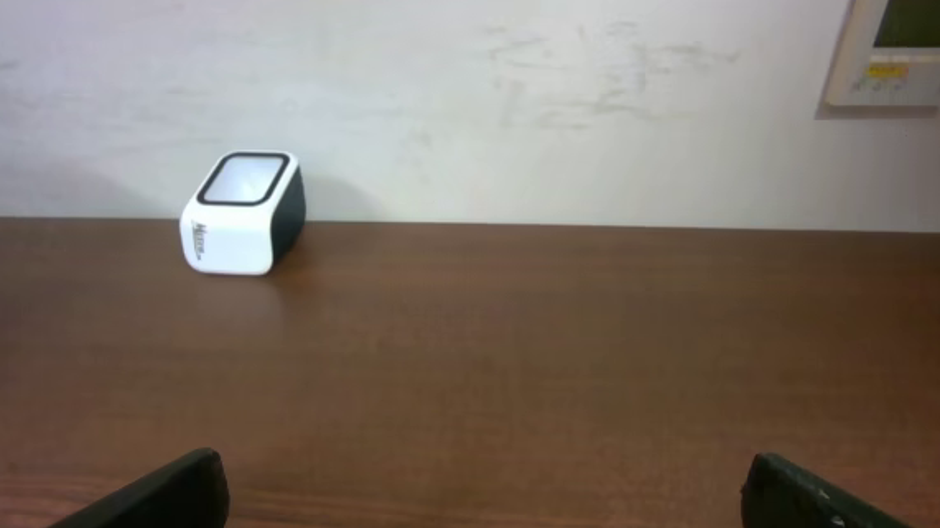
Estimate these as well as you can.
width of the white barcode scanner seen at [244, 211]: 12.1 centimeters
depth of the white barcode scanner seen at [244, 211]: 49.7 centimeters
